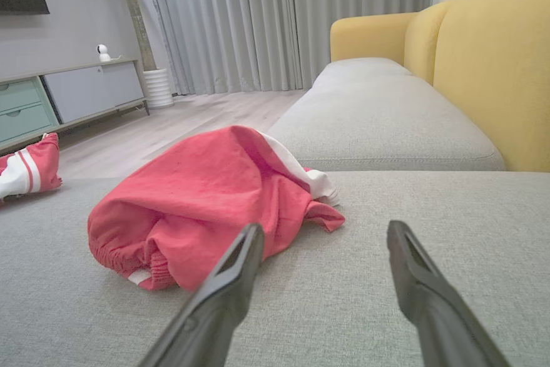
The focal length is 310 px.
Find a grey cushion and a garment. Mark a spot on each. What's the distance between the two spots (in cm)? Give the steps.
Grey cushion: at (371, 120), depth ≈ 72.5 cm
Garment: at (227, 181), depth ≈ 25.8 cm
Gap across the image ≈ 27.0 cm
Depth gap = 72.5 - 25.8 = 46.7 cm
Straight-line distance = √(gap across the image² + depth gap²) = √(27.0² + 46.7²) = 53.9 cm
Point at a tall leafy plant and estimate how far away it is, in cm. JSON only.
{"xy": [146, 51], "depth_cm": 306.0}
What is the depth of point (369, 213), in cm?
32.6
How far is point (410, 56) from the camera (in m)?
2.116
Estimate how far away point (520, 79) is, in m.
0.619
